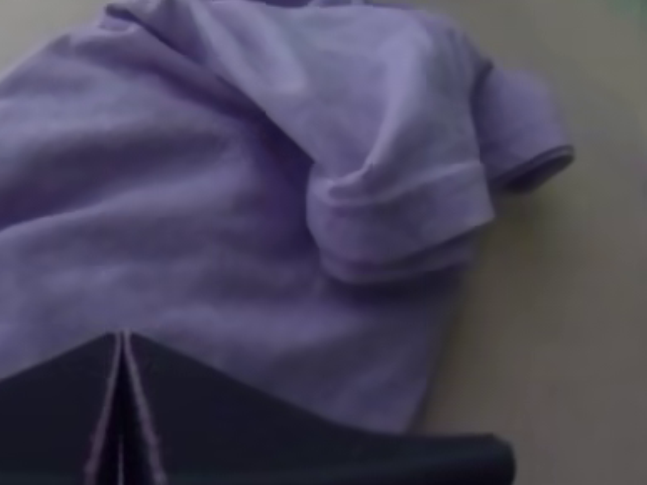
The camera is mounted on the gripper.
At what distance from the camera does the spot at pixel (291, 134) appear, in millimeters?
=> 183 mm
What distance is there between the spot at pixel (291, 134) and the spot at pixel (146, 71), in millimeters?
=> 60 mm
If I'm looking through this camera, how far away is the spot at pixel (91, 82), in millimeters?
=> 184 mm
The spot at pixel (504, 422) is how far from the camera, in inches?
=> 9.7 in
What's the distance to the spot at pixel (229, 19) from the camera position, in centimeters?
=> 20.2 cm
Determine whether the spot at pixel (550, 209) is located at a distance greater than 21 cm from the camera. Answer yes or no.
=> yes
